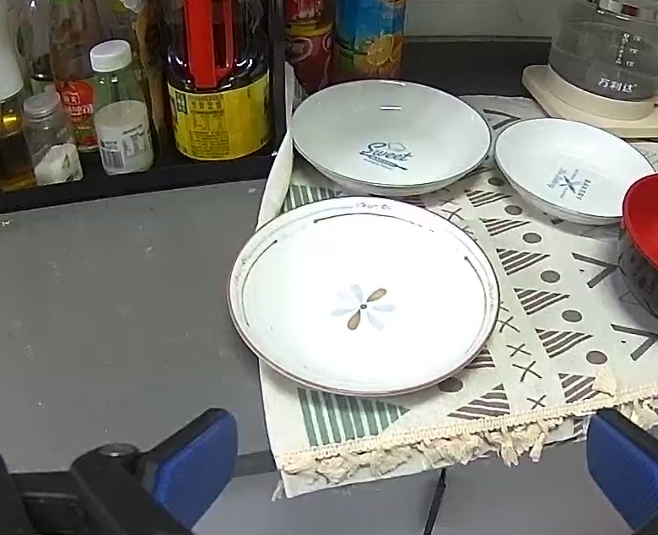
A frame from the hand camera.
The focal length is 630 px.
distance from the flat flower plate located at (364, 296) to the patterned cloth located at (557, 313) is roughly fifteen centimetres
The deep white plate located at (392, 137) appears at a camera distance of sixty-three centimetres.
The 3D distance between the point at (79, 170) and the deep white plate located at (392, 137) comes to thirty-two centimetres.
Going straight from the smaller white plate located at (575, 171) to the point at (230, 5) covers thirty-seven centimetres.
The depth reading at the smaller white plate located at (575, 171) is sixty centimetres.
